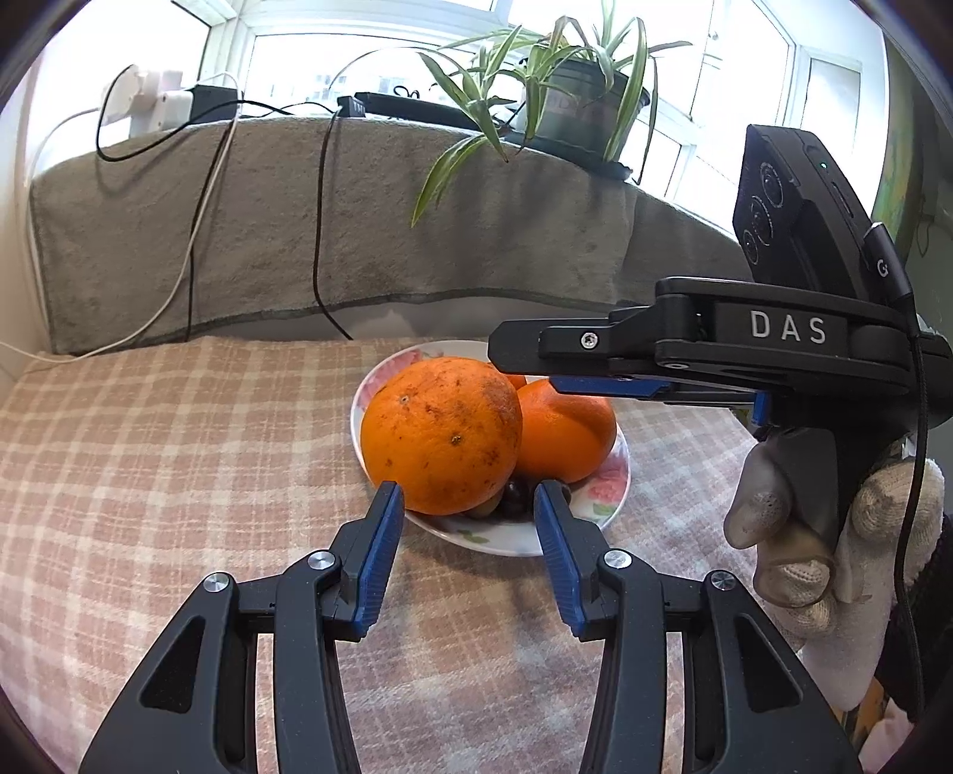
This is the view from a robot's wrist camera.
**Work out whether the orange at [441, 431] or the plate at [597, 495] is the more distant one.**
The plate

**5cm of clearance, enough for the orange at [441, 431]? True or false?**
False

